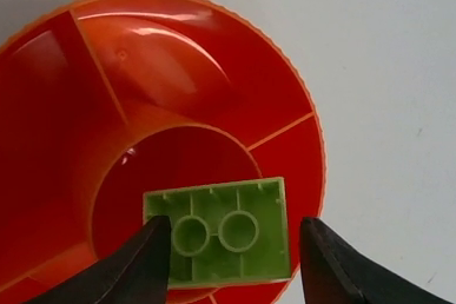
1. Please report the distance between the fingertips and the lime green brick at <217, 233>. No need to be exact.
1 cm
